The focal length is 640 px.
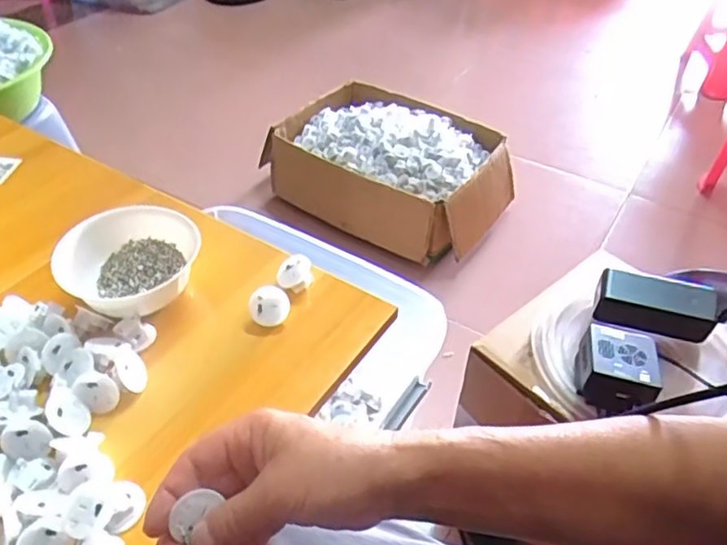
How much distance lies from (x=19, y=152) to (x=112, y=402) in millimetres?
365

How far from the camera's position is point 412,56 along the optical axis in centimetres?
174.0

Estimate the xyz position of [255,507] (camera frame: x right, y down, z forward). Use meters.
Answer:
(-0.058, 0.127, 0.347)

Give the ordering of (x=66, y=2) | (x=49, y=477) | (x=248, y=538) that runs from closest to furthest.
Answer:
(x=248, y=538) → (x=49, y=477) → (x=66, y=2)

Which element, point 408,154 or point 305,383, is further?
point 408,154

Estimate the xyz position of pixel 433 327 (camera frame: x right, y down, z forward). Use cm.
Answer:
(9.9, 7.8, 91.3)

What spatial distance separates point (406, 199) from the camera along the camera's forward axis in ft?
3.856

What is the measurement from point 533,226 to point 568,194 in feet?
0.340

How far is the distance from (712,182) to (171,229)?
1270 mm

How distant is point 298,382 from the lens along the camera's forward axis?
0.511 meters

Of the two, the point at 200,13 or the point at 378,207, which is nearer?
the point at 378,207

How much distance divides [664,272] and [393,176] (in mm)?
577

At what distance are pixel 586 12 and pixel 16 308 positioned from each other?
2.306 metres

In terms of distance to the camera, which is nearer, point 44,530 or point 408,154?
point 44,530

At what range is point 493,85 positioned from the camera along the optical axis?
179.2cm

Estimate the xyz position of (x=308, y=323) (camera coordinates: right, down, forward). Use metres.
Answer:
(-0.047, 0.043, 0.545)

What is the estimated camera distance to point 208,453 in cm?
37.6

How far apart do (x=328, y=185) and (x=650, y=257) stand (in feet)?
2.145

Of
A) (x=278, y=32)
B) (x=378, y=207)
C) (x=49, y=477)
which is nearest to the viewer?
(x=49, y=477)

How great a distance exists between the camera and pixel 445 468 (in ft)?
1.190

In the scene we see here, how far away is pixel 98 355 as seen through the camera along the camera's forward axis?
0.486 metres

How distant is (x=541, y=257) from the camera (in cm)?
135.6

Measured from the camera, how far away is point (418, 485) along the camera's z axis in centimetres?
36.0
